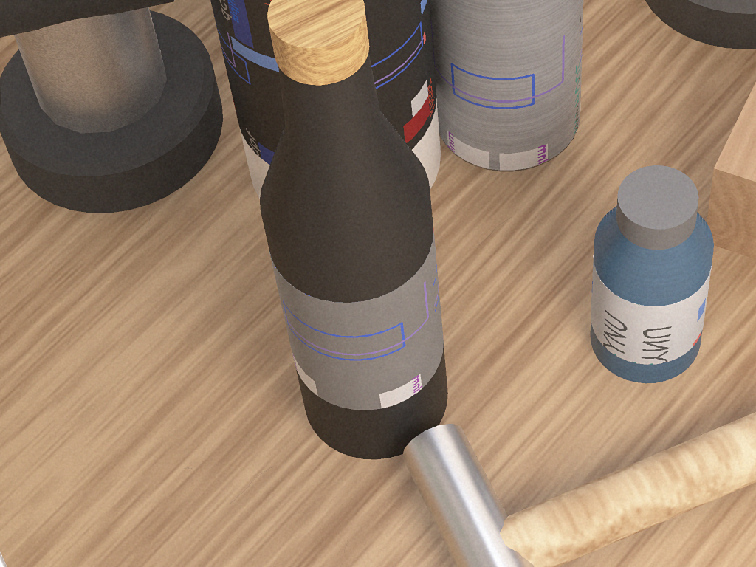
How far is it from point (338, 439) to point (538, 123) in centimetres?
16.7

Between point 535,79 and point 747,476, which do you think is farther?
point 535,79

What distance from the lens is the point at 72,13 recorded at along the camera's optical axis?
2.286ft

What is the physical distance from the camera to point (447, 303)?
2.440ft

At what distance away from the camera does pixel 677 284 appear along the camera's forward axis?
65.7 centimetres

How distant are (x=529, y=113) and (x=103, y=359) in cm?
21.1

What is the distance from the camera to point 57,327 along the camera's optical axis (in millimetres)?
752

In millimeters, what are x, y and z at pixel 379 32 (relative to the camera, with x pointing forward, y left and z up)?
(671, -1, 98)

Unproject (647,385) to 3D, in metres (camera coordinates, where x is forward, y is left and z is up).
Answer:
(0.713, -0.111, -0.042)

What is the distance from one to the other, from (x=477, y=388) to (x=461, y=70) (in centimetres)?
13.4

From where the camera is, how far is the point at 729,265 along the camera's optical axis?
743 mm

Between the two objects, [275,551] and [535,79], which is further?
[535,79]

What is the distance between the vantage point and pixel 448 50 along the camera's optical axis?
2.382 feet

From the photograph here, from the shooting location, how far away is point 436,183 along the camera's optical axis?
78.1 cm

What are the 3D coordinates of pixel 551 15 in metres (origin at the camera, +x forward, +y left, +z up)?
(0.701, -0.070, 0.108)

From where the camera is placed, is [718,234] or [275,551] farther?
[718,234]

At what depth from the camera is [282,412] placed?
28.32 inches

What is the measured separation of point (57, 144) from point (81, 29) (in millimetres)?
70

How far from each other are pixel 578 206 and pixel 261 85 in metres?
0.16

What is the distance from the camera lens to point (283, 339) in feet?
2.43

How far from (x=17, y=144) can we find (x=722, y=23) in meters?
0.33
